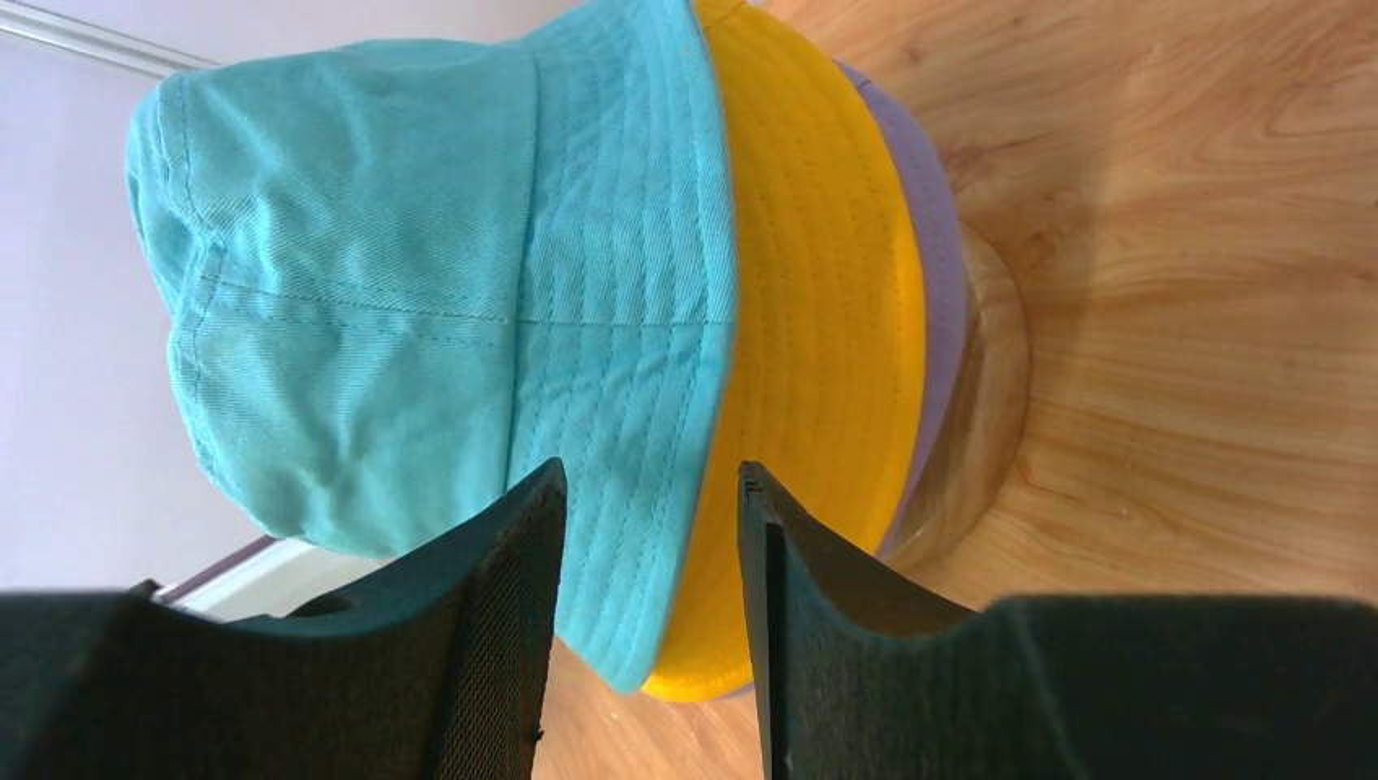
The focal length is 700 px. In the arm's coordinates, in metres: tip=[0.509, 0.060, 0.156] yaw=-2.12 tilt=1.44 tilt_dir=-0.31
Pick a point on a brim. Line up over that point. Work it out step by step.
Brim: at (824, 381)
Where the gripper would land: (673, 480)
Gap right in the image ≈ 0.012 m
Gap up in the image ≈ 0.027 m
Image right, in the arm's axes = (cos(yaw), sin(yaw)) = (cos(-2.12), sin(-2.12)) = (-0.522, -0.853)
Image up, in the arm's axes = (-sin(yaw), cos(yaw)) = (0.853, -0.522)
Move = gap right * image right + gap up * image up = 0.012 * (-0.522, -0.853) + 0.027 * (0.853, -0.522) = (0.017, -0.024) m
Target = tip + move = (0.509, 0.060) + (0.017, -0.024) = (0.526, 0.036) m
Distance to move = sqrt(0.017^2 + (-0.024)^2) = 0.029 m
Lined up before moving (within 0.02 m)? 0.029 >= 0.02, so no
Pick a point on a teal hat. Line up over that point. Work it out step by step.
Teal hat: at (433, 210)
Where the gripper would land: (673, 480)
Gap right in the image ≈ -0.008 m
Gap up in the image ≈ 0.056 m
Image right, in the arm's axes = (cos(yaw), sin(yaw)) = (cos(-2.12), sin(-2.12)) = (-0.522, -0.853)
Image up, in the arm's axes = (-sin(yaw), cos(yaw)) = (0.853, -0.522)
Move = gap right * image right + gap up * image up = -0.008 * (-0.522, -0.853) + 0.056 * (0.853, -0.522) = (0.052, -0.022) m
Target = tip + move = (0.509, 0.060) + (0.052, -0.022) = (0.561, 0.038) m
Distance to move = sqrt(0.052^2 + (-0.022)^2) = 0.056 m
Lined up before moving (within 0.02 m)? 0.056 >= 0.02, so no
